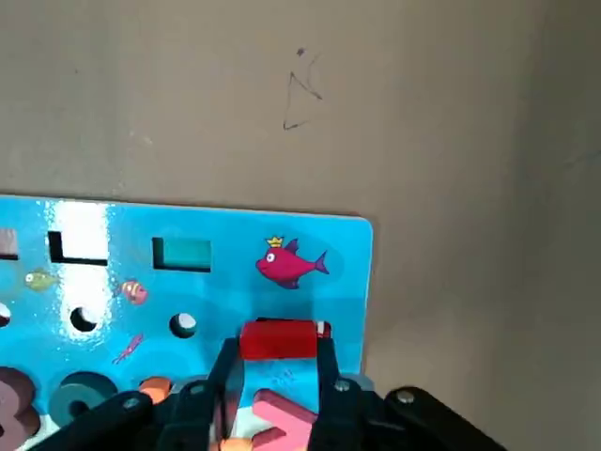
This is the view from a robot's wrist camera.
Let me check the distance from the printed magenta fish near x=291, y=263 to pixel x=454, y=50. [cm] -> 10.8 cm.
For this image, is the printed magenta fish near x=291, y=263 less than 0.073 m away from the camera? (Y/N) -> N.
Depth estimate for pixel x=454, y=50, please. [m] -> 0.142 m.
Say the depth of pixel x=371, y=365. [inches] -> 6.7 in.
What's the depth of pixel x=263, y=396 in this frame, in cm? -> 16.5 cm.
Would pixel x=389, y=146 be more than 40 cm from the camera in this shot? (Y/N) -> N.
